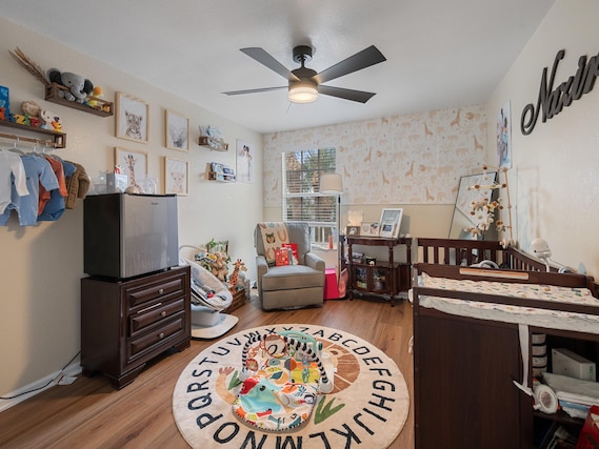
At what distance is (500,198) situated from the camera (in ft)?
9.91

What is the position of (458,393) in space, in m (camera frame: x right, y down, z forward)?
(0.65, 0.70, 1.18)

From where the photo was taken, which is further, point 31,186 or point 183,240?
point 183,240

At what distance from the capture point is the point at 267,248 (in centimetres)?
385

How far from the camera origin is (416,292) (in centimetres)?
124

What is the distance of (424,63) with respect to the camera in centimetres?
252

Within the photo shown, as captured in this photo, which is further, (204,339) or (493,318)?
(204,339)

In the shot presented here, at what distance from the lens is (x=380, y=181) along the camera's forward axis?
410 centimetres

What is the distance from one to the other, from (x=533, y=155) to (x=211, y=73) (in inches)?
108

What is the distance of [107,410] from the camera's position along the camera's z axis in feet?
5.62

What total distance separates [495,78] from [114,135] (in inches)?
145

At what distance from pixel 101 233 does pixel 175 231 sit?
1.79 feet

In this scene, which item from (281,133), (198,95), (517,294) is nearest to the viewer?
(517,294)

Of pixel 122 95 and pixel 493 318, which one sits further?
pixel 122 95

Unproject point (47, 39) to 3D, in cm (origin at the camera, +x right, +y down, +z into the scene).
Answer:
(-185, -136, 196)

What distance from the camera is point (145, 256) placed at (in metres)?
2.14

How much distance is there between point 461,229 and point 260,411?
3.16 meters

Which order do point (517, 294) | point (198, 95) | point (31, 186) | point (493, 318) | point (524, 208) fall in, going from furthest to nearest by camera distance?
point (198, 95) → point (524, 208) → point (31, 186) → point (517, 294) → point (493, 318)

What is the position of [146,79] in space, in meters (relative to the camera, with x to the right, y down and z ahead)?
(-1.51, -1.42, 2.68)

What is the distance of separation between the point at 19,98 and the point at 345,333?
3230 mm

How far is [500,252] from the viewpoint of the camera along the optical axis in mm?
3129

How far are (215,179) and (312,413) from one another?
9.39 feet

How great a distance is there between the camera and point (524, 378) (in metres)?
1.09
